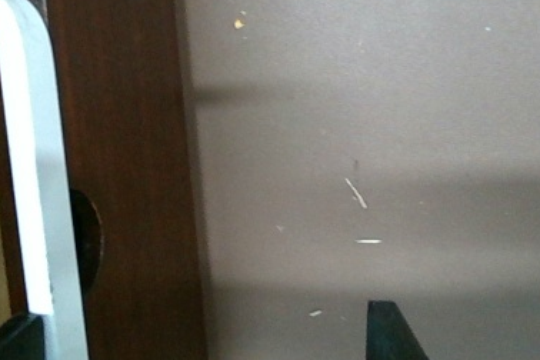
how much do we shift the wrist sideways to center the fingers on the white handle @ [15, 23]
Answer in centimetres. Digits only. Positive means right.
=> -4.5
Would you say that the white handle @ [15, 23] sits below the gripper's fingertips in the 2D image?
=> no
